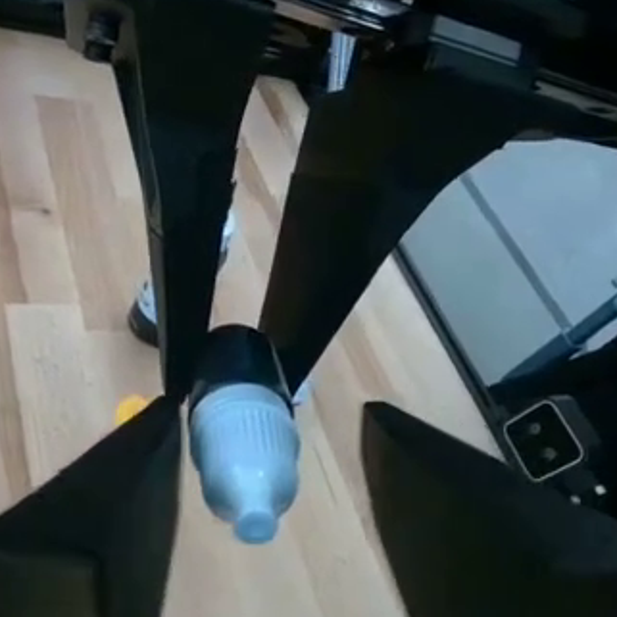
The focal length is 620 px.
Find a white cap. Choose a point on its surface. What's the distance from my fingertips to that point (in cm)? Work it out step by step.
Where the fingertips would meet: at (274, 424), depth ~ 11.0 cm
White cap: at (243, 427), depth ~ 9.3 cm
Ahead = object depth - fingertip depth = 9.3 - 11.0 = -1.7 cm
Right of the fingertips ~ -0.6 cm
Down from the fingertips ~ -0.2 cm
Straight-line distance = sqrt(ahead**2 + right**2 + down**2) = sqrt((-1.7)**2 + (-0.6)**2 + (-0.2)**2) = 1.8 cm
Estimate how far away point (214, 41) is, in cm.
9.3
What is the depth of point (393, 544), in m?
0.092
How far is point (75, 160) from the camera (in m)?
0.440
